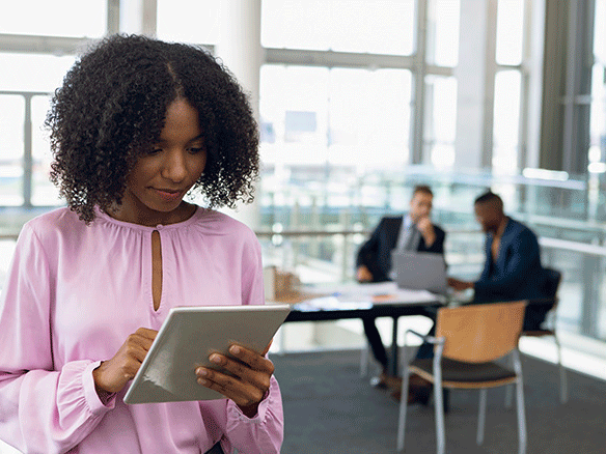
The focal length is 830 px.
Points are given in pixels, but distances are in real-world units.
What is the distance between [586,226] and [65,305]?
22.5 feet

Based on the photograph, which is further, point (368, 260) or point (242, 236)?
point (368, 260)

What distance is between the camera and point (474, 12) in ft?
51.0

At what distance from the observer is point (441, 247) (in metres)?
5.89

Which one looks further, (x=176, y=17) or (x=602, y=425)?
(x=176, y=17)

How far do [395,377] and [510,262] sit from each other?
43.2 inches

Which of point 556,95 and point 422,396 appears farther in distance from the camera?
point 556,95

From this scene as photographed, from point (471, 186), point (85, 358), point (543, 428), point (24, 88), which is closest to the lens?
point (85, 358)

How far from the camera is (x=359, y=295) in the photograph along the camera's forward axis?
488cm

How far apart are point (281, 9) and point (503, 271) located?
10.4 meters

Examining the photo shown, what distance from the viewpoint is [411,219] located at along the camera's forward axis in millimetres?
5904

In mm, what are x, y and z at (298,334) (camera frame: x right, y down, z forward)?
(-44, 1012, 7804)

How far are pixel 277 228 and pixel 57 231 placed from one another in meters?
7.09

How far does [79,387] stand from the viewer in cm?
143

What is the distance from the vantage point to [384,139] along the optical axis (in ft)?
52.1

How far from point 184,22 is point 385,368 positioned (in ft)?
31.0

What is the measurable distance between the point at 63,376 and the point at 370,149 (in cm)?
1449

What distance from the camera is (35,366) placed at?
1494mm

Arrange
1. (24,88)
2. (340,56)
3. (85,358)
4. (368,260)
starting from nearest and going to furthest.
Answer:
(85,358) < (368,260) < (24,88) < (340,56)

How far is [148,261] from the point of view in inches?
61.5

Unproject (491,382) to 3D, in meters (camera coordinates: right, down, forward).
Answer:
(0.96, 0.80, 4.26)

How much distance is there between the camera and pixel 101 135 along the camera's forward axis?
4.79 feet

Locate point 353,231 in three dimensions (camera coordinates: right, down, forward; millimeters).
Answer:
(418, 39, 6901)
